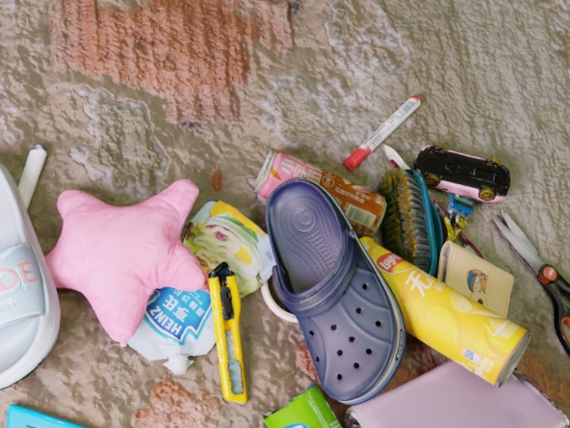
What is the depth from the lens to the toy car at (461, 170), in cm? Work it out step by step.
Edge pixels: (414, 160), (510, 186)
Real size across the view: about 12.4 cm
Size in pixels = sqrt((510 - 414)^2 + (186 - 160)^2) = 99 px
Focal length: about 880 px
Depth = focal length * real size / size in pixels = 880 * 12.4 / 99 = 110.2 cm
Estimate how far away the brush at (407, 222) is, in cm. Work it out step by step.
Edge pixels: (412, 168), (419, 268)
Real size across the view: about 11.8 cm
Size in pixels = sqrt((419 - 412)^2 + (268 - 168)^2) = 100 px
Depth = focal length * real size / size in pixels = 880 * 11.8 / 100 = 103.8 cm
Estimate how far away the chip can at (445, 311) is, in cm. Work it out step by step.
Edge pixels: (360, 241), (530, 340)
Real size across the view: about 21.4 cm
Size in pixels = sqrt((530 - 360)^2 + (340 - 241)^2) = 197 px
Depth = focal length * real size / size in pixels = 880 * 21.4 / 197 = 95.6 cm
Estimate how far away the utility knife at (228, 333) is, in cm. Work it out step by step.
Edge pixels: (220, 263), (238, 403)
Real size across the view: about 14.9 cm
Size in pixels = sqrt((238 - 220)^2 + (403 - 263)^2) = 141 px
Depth = focal length * real size / size in pixels = 880 * 14.9 / 141 = 93.0 cm
